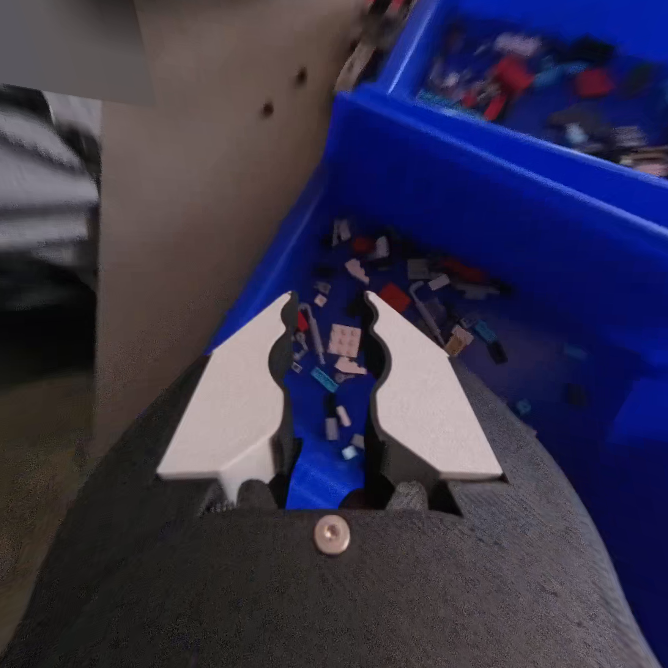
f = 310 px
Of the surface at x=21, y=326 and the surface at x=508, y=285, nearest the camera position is the surface at x=508, y=285.
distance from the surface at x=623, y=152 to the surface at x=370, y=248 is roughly 21.3 centimeters
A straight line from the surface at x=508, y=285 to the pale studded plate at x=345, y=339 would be 13.5 centimeters long.
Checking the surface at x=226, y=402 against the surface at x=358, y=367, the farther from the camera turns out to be the surface at x=358, y=367.
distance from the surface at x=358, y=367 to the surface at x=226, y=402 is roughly 17.2 centimeters
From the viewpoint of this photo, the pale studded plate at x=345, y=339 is 24.9 centimeters away.
